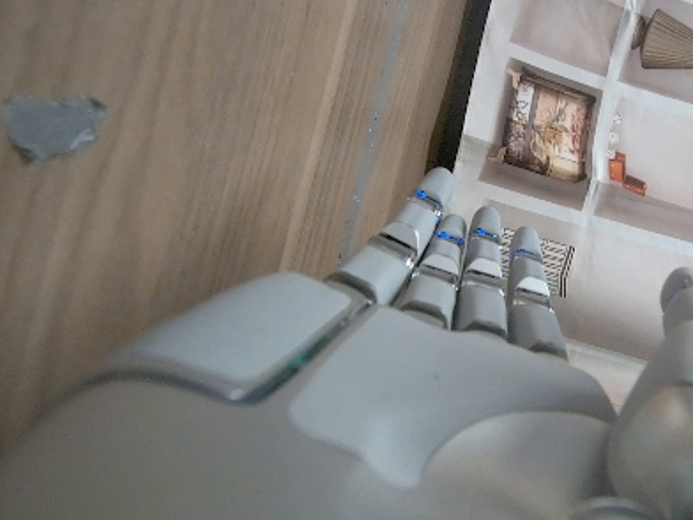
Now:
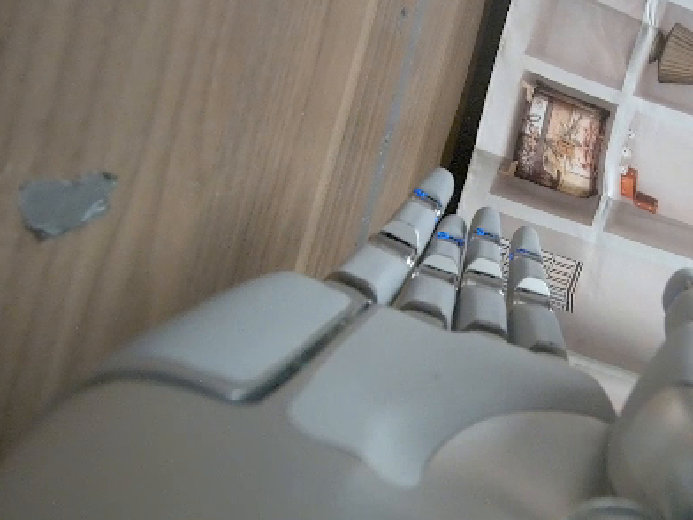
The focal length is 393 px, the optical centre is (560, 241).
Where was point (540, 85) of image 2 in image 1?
[525, 73]
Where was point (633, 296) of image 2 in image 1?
[626, 279]
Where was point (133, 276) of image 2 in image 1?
[123, 219]
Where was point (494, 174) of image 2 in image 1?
[483, 161]
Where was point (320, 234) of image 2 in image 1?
[311, 207]
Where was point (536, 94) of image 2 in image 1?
[522, 82]
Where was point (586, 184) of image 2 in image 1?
[574, 169]
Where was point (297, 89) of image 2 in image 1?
[287, 47]
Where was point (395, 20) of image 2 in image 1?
out of view
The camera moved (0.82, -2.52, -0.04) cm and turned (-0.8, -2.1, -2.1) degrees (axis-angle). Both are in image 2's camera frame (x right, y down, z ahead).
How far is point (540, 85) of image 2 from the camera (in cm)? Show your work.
Match in image 1: (525, 73)
Lens distortion: small, but non-square pixels can throw off triangulation
Depth ~ 54.6 cm
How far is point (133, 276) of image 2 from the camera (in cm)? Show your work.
Match in image 1: (123, 219)
Lens distortion: small
Corrected for the turn = (123, 219) rotated by (0.8, 2.1, 2.1) degrees = (155, 199)
Parallax in y = 199 - 276 = -77 px
Pixels from centre = 199 - 241 = -42 px
Depth = (focal length * move down - pixels from centre * move ahead) / parallax = (393 * (-2.52) - (-42) * (-0.04)) / (-77) = (-990.36 - 1.68) / (-77) = -992.04 / (-77) = 12.9 cm
